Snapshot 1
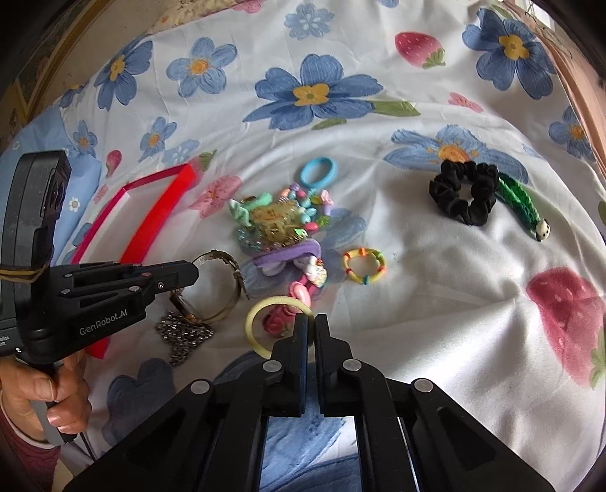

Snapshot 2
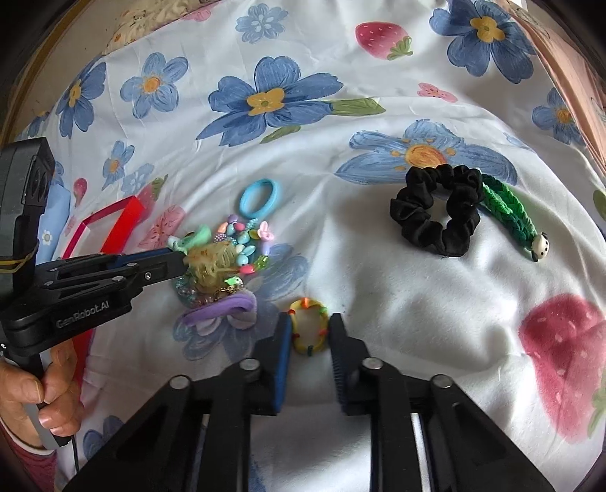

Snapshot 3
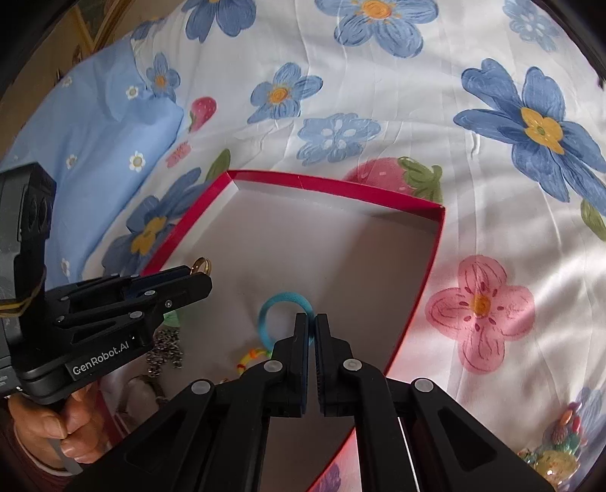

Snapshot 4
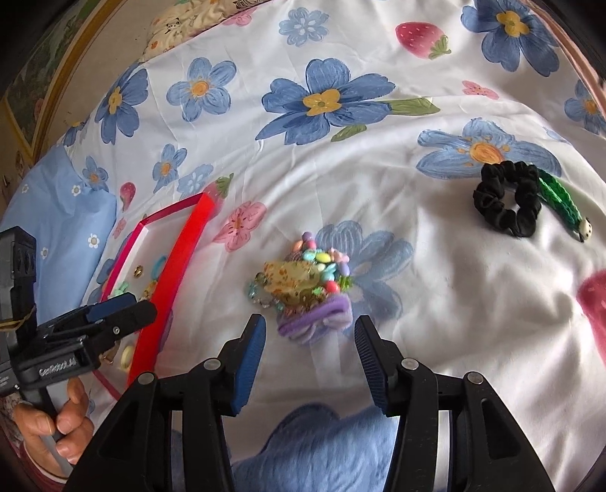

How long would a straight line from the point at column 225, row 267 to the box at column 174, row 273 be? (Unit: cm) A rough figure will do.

Roughly 6 centimetres.

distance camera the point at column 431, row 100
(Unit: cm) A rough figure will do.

Roughly 27 centimetres.

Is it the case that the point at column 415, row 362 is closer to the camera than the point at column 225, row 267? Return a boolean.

True

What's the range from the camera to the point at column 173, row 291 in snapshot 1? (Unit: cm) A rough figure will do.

Roughly 16 centimetres.

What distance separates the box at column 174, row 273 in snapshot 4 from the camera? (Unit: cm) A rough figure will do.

Roughly 24 centimetres.

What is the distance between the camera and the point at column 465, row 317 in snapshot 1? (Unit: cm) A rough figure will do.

Roughly 10 centimetres.

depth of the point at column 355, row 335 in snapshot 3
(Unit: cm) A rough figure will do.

Roughly 13 centimetres.

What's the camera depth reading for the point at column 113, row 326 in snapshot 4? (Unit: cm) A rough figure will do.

Roughly 11 centimetres.

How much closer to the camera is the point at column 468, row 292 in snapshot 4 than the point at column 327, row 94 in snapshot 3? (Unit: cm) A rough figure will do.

18 centimetres.

